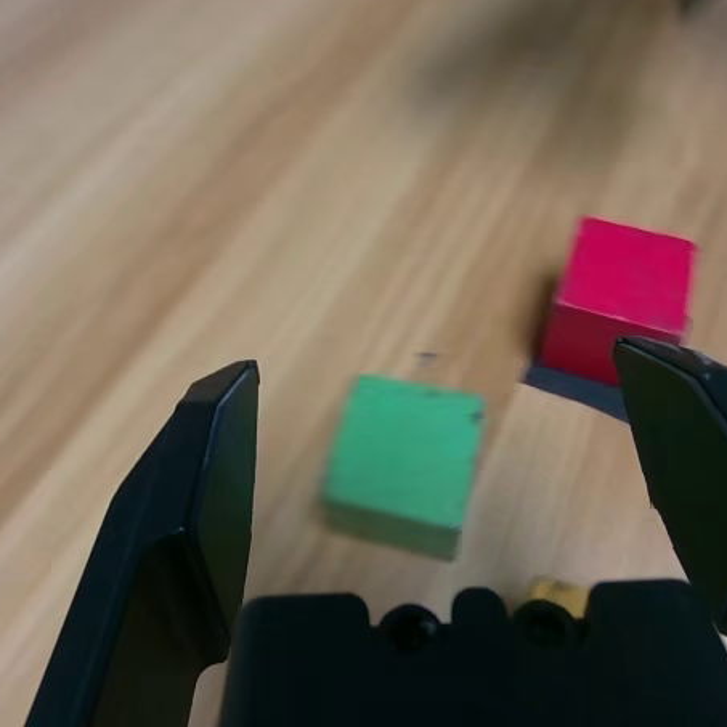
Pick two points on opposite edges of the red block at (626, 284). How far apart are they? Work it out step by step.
Actual size: about 5.4 cm
Edges: (602, 383), (640, 230)
Size in the image = sqrt((640 - 602)^2 + (383 - 230)^2) = 158 px
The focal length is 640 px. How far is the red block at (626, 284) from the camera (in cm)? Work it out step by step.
Distance = focal length * actual size / size in the image = 640 * 5.4 / 158 = 21.9 cm
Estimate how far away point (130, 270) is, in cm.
27.8
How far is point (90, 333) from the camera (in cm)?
26.1
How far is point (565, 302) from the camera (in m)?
0.205
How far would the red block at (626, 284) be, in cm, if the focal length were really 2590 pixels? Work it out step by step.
Distance = focal length * actual size / size in the image = 2590 * 5.4 / 158 = 88.5 cm
